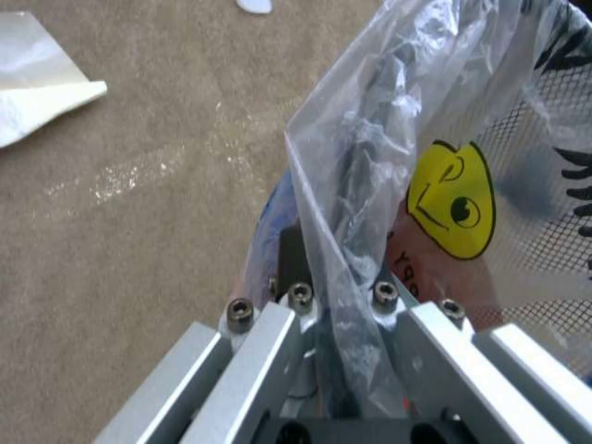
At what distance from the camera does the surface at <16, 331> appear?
Approximately 35.0 centimetres.

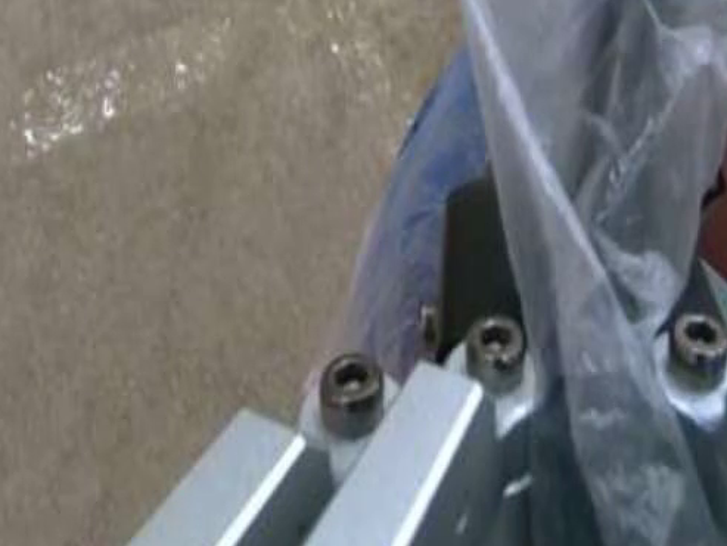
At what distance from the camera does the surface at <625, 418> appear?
Approximately 9.2 centimetres.

